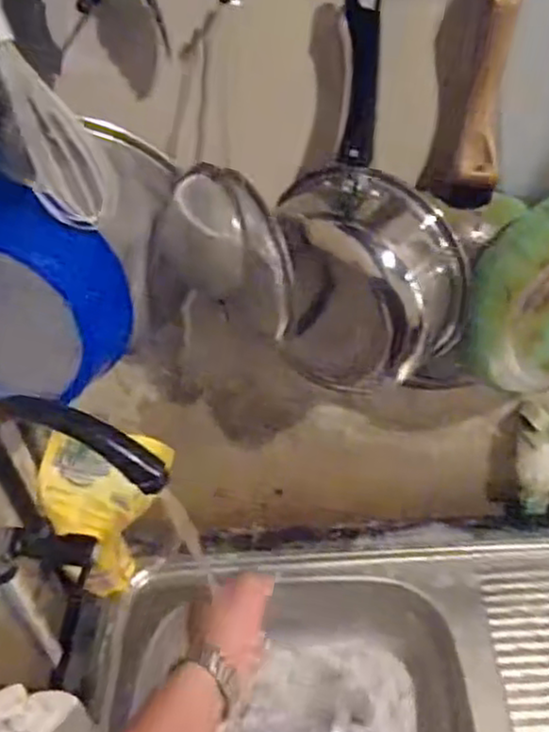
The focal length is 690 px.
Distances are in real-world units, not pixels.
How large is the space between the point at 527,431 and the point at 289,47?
51.6 cm

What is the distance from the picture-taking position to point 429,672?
846 millimetres

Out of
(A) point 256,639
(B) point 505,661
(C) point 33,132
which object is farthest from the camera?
(B) point 505,661

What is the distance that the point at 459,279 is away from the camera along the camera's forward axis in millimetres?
550

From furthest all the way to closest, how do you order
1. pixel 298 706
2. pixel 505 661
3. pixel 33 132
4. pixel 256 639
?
pixel 298 706 → pixel 505 661 → pixel 256 639 → pixel 33 132

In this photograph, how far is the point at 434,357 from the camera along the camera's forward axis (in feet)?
1.975

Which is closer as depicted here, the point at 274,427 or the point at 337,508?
the point at 274,427

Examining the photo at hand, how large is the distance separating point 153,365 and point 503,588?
51.4 centimetres

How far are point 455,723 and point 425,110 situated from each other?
663 mm

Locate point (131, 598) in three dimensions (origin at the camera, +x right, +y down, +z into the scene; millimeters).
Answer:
(-177, 290, 888)

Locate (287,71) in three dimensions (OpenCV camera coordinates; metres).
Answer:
(0.010, -0.237, 0.543)

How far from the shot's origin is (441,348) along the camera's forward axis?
59.2 centimetres

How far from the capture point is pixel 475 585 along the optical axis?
2.836ft

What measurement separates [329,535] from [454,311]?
48.3 centimetres

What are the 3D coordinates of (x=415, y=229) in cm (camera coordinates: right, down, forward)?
(11.8, -11.4, 56.1)

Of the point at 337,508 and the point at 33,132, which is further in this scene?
the point at 337,508

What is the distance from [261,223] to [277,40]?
14.9 centimetres

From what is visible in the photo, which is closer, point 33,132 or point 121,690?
point 33,132

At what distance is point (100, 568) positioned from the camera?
848 millimetres

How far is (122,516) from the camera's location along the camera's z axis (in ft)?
2.840

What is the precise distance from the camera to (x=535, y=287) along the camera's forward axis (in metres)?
0.557

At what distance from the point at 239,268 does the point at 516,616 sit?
0.595 metres

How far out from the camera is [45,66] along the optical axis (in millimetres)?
526
